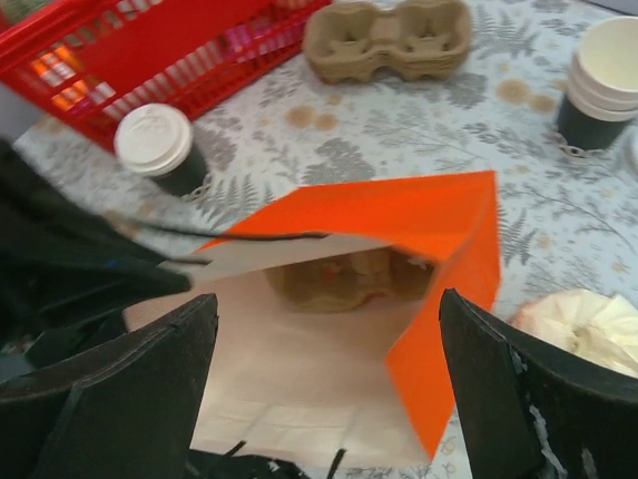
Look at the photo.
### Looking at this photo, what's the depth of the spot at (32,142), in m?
About 0.711 metres.

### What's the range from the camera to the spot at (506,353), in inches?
About 3.6 inches.

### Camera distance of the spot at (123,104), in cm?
About 55.6 centimetres.

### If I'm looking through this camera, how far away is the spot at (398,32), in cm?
About 56.3 centimetres.

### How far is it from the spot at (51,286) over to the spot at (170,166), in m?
About 0.289 metres.

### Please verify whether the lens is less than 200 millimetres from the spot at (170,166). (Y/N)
N.

